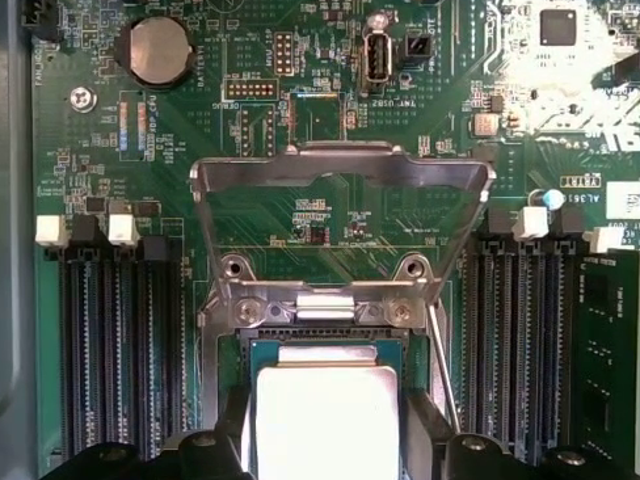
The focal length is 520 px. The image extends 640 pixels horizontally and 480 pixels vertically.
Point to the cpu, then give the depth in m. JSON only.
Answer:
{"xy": [327, 425], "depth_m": 0.150}

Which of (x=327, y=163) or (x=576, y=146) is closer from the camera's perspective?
(x=327, y=163)

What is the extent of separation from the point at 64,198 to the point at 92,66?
0.138 feet

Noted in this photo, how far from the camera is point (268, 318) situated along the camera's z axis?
15.5cm

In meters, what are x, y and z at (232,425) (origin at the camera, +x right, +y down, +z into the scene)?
(-0.020, 0.042, 0.116)

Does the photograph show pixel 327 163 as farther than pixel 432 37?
No

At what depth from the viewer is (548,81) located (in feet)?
0.537

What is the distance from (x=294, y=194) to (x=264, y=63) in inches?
1.64

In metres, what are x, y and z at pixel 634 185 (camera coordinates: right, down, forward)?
(0.098, -0.017, 0.166)

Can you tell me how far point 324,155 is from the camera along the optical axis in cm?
9.5

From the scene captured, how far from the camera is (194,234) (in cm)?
15.9

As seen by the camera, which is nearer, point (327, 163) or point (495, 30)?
point (327, 163)

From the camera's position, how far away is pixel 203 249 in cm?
16.0

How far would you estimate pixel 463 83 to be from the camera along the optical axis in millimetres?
162

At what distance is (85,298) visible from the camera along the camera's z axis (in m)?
0.154

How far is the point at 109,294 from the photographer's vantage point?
0.507 ft

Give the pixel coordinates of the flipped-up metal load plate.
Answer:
(340, 175)

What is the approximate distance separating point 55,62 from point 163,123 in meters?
0.039

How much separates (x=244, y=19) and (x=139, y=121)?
45 mm
